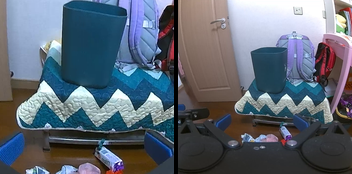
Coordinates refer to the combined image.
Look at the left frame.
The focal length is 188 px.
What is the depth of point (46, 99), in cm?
67.1
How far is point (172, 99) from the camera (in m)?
0.72
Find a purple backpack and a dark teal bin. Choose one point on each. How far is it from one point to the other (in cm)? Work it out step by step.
Purple backpack: pixel (136, 22), depth ≈ 82.9 cm
Dark teal bin: pixel (92, 44), depth ≈ 60.4 cm
Difference across the image ≈ 28.3 cm
Depth difference = 82.9 − 60.4 = 22.5 cm
Straight-line distance = √(difference across the image² + depth difference²) = √(28.3² + 22.5²) = 36.2 cm
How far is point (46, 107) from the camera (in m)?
0.69
